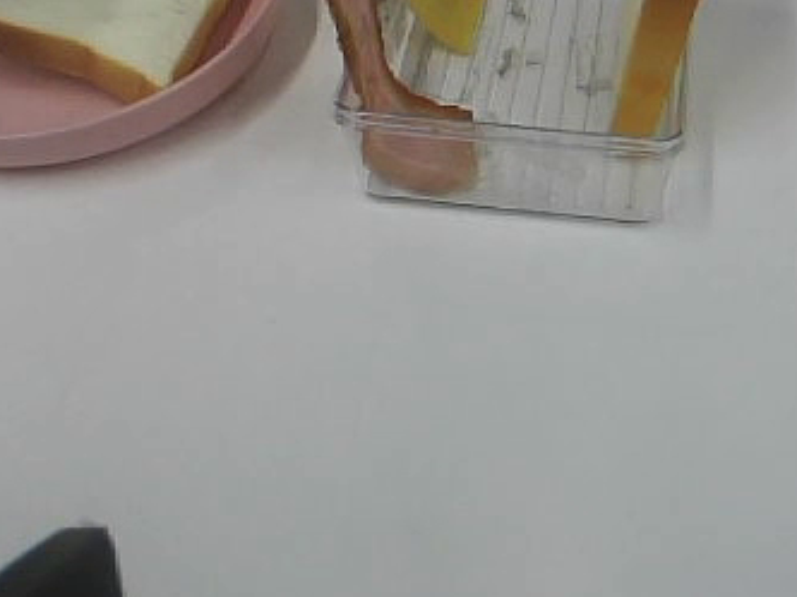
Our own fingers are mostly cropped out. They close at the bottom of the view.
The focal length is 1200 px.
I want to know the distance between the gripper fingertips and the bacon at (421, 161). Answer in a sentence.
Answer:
The bacon at (421, 161) sits 35.4 cm from the gripper's fingertips.
